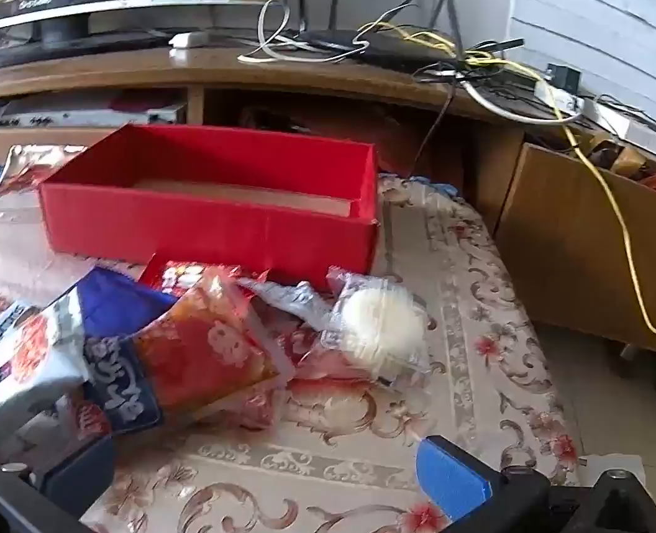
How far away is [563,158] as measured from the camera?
492 millimetres

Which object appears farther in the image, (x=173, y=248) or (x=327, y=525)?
(x=173, y=248)

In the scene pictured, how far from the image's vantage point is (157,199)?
33.5 centimetres

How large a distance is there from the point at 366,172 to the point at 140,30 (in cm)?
61.7

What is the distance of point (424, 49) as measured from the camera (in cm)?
64.6

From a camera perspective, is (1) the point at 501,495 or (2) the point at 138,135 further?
(2) the point at 138,135

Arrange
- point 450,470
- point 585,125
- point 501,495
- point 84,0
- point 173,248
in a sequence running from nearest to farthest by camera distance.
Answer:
point 501,495 < point 450,470 < point 173,248 < point 585,125 < point 84,0

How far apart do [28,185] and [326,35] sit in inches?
18.62

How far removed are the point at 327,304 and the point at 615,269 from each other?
17.67 inches

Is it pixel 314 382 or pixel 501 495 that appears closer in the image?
pixel 501 495

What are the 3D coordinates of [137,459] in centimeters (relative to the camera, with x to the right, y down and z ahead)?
(-10.4, 10.5, 22.5)

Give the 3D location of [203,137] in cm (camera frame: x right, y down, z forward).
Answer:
(-13.3, -14.6, 48.9)

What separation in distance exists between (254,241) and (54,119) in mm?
443

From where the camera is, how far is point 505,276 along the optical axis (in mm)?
429

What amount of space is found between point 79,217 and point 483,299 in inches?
13.88

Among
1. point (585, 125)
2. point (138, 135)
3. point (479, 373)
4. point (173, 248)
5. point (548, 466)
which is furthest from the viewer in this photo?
point (585, 125)

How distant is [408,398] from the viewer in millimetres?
293

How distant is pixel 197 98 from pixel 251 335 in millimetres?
392

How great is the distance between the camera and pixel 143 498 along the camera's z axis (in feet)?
0.676

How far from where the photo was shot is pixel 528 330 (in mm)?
366

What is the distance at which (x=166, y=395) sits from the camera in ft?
0.745

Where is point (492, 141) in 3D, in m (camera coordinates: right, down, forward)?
(0.241, -0.184, 0.629)

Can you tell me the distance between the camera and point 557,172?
501 mm
